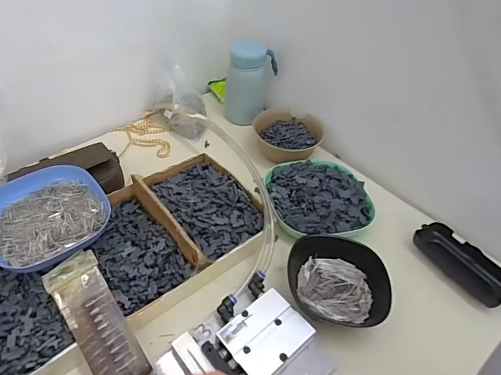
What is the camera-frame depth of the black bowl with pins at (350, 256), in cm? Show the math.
Edge pixels: (287, 280), (390, 280)
Actual size across the line of sight ≈ 12.0 cm
Size in the image = 390 - 287 = 103 px
Focal length ≈ 380 px
Depth = focal length * actual size / size in the image = 380 * 12.0 / 103 = 44.3 cm
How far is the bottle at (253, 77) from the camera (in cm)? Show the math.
Edge pixels: (256, 41), (245, 125)
Actual size across the line of sight ≈ 15.6 cm
Size in the image = sqrt((256 - 245)^2 + (125 - 41)^2) = 85 px
Depth = focal length * actual size / size in the image = 380 * 15.6 / 85 = 69.7 cm
